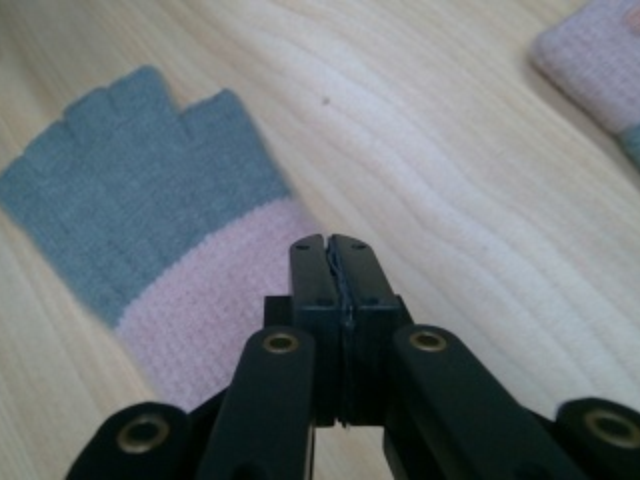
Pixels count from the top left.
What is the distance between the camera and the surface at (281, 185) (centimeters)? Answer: Roughly 17.3 cm.
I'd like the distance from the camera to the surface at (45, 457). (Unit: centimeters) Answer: I'd say 15.9 cm.
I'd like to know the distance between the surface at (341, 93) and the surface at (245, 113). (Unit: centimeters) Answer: Best guess: 4.4 cm.
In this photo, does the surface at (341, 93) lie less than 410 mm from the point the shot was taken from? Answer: yes
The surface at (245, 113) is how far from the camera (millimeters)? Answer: That's 190 mm.
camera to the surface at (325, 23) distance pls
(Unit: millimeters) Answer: Somewhere near 205 mm.
